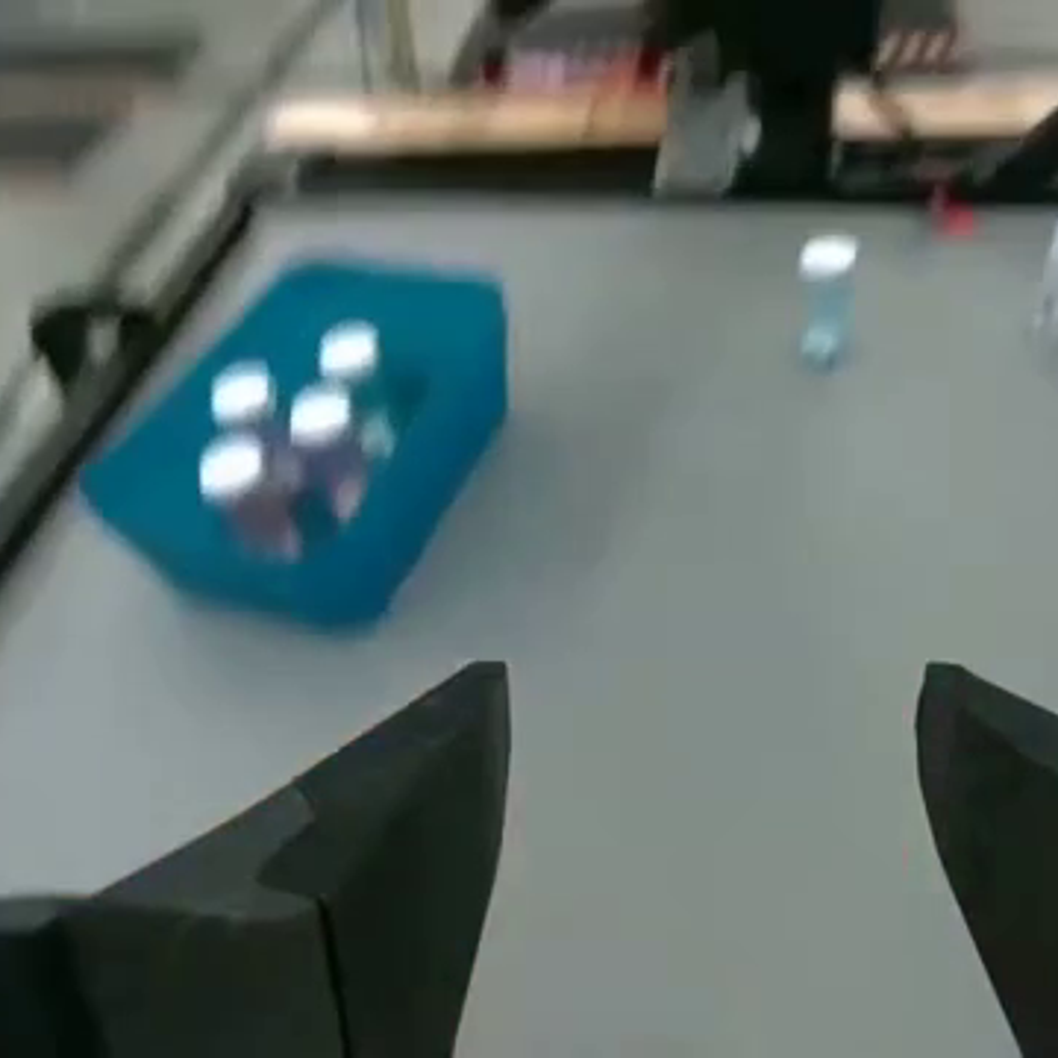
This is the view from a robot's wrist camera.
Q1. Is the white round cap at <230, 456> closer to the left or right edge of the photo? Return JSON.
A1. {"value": "left"}

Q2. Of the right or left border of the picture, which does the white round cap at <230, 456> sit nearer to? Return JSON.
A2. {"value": "left"}

